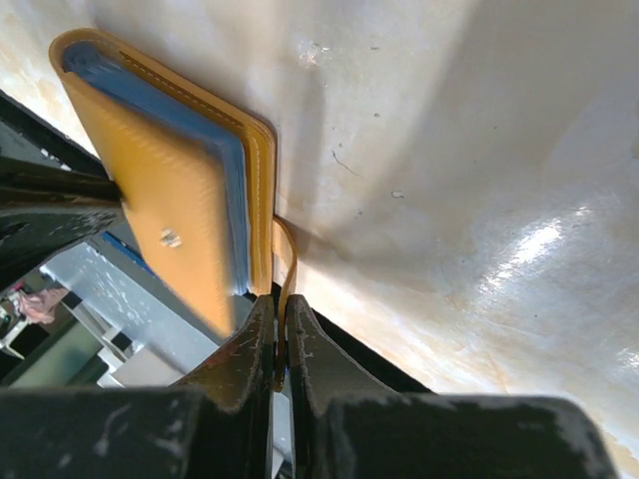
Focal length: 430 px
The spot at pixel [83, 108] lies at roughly 129 mm from the camera.
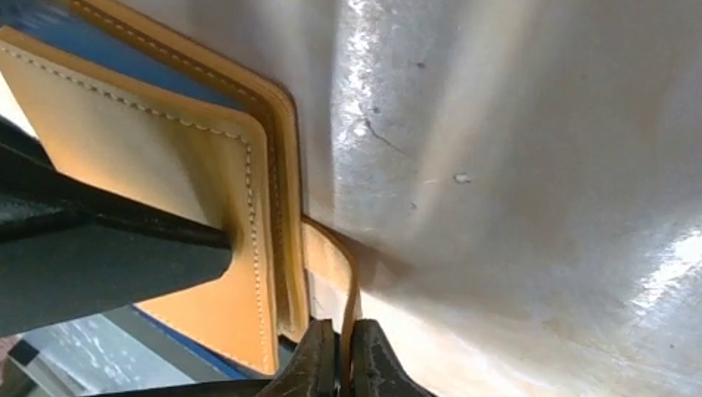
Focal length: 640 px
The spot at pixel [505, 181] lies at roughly 102 mm from the camera.
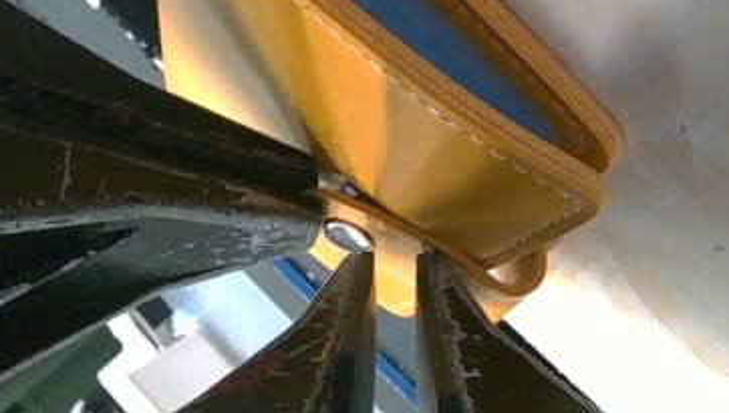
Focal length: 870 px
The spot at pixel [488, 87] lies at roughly 108 mm from the camera.
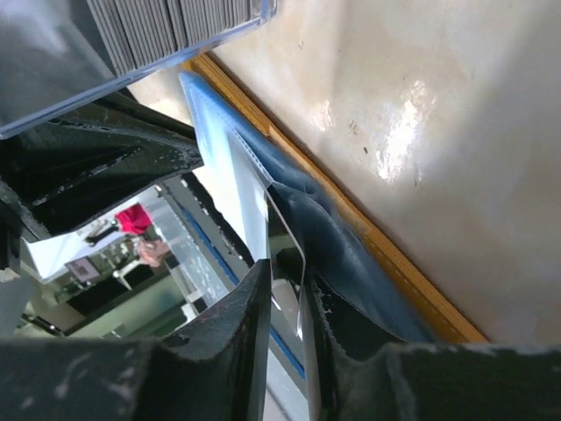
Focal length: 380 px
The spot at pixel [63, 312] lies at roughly 4514 mm from the camera.
